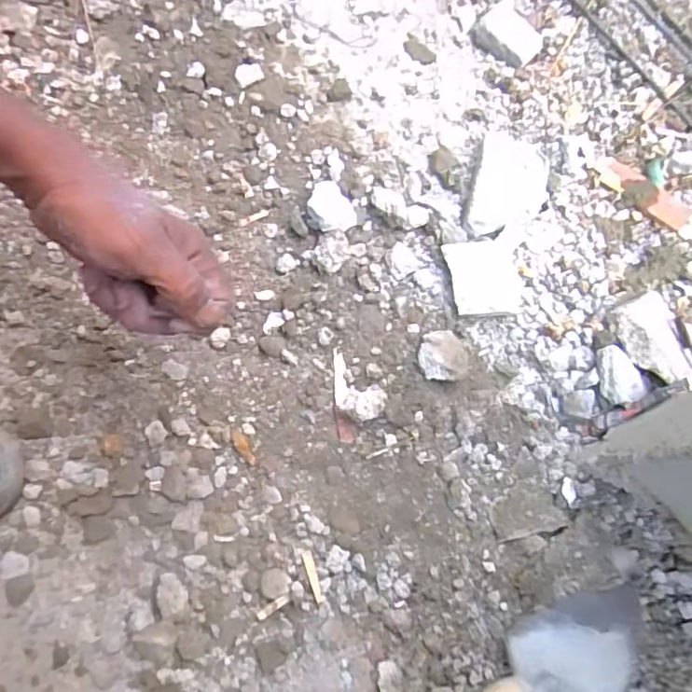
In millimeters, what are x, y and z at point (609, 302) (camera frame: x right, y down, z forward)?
(270, -44, 561)

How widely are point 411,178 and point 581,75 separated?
0.240 metres

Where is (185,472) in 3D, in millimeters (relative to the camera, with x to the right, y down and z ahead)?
(-142, 112, 485)

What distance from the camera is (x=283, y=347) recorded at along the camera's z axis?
1.740 feet

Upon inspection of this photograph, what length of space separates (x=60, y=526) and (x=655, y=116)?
73.6 centimetres

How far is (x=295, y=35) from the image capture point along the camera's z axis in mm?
620

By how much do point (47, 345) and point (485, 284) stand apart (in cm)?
42.5

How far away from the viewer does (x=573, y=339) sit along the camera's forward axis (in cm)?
54.7

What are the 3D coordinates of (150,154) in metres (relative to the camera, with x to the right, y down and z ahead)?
(-0.205, -0.201, 0.575)

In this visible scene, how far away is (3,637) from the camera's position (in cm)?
45.3

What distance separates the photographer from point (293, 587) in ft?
1.509

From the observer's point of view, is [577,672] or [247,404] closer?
[577,672]

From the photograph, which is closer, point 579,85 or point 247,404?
point 247,404

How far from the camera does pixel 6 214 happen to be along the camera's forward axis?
0.535 m

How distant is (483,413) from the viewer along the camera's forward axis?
1.718 feet

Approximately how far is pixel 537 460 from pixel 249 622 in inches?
11.45

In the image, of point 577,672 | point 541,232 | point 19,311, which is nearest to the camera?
point 577,672

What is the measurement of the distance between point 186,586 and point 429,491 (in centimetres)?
22.5

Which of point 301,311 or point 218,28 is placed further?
point 218,28

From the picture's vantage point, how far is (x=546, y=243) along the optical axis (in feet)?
1.916

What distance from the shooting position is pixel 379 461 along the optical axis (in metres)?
0.505

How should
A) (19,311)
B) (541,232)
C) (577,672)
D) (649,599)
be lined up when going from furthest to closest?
(541,232)
(19,311)
(649,599)
(577,672)

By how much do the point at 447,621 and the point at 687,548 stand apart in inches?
8.34
